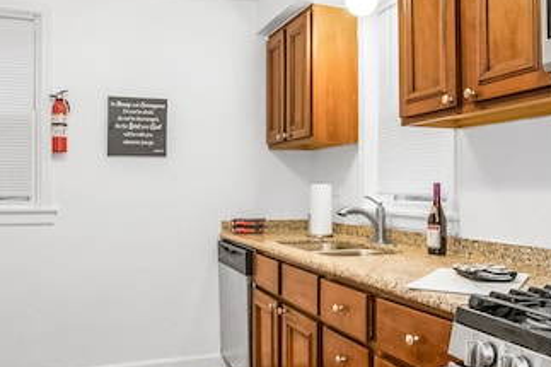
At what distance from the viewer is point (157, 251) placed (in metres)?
3.45

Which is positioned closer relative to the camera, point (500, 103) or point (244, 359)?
point (500, 103)

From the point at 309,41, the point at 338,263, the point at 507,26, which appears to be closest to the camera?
the point at 507,26

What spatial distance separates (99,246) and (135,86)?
3.34 ft

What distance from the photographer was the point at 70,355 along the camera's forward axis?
3.26 m

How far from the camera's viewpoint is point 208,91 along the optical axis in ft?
11.7

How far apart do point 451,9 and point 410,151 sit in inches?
41.2

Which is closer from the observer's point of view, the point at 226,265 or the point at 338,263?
the point at 338,263

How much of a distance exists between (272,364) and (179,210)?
4.09 feet

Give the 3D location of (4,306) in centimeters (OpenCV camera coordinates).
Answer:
(-156, 71, 314)

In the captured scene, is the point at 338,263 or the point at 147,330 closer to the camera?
the point at 338,263

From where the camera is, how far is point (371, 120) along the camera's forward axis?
3.14 meters

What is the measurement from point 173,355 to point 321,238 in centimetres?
123

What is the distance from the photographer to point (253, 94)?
3681 millimetres

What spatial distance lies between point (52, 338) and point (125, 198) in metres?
0.92

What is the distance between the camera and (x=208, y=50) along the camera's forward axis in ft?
11.7

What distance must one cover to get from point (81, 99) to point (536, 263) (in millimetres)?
2625

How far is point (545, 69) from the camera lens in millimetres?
1455

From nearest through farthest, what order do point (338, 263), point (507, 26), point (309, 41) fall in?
point (507, 26) < point (338, 263) < point (309, 41)

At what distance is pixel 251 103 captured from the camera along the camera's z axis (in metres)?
3.68

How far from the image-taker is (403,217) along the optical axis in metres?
2.81

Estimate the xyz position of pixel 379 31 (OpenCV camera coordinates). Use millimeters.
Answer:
(582, -852, 3047)

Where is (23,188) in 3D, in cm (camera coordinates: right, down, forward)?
(-150, 3, 322)
